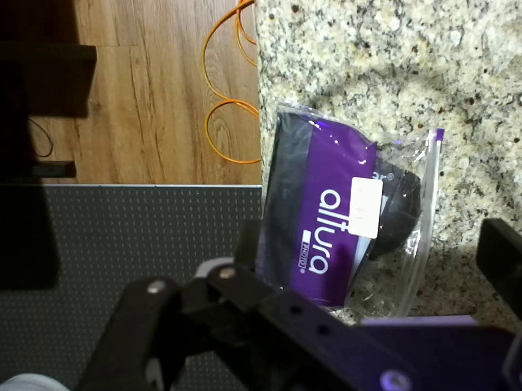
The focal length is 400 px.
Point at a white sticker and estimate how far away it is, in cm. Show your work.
Location: (366, 186)
Endpoints: (361, 235), (368, 178)
Apparent span = sqrt((368 - 361)^2 + (235 - 178)^2) = 57 px
Actual span: about 5.0 cm
Depth = focal length * actual span / apparent span = 400 * 5.0 / 57 = 35.1 cm
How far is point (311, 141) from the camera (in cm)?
34.4
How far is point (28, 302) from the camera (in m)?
1.437
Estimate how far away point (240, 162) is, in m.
1.264
